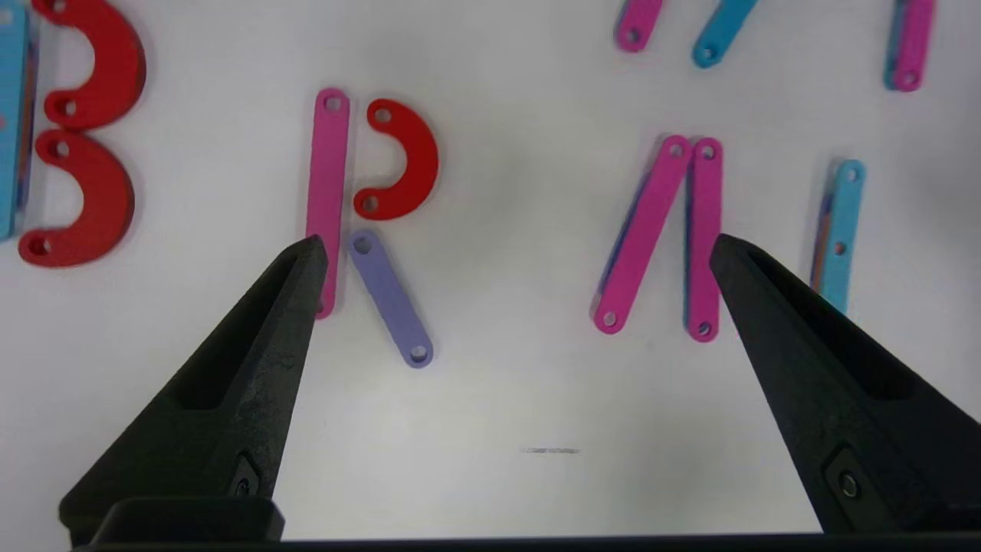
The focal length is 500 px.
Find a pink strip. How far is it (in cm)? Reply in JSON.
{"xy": [327, 192], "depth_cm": 27.6}
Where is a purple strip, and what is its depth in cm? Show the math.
Position in the image: (391, 299)
Edges: (357, 230), (425, 366)
Span in the image = sqrt((425 - 357)^2 + (366 - 230)^2) = 152 px
Real span ≈ 8.9 cm
Distance from the camera = focal length * real span / span in the image = 500 * 8.9 / 152 = 29.3 cm
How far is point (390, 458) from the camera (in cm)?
29.7
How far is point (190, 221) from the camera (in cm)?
26.9
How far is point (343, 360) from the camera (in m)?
0.288
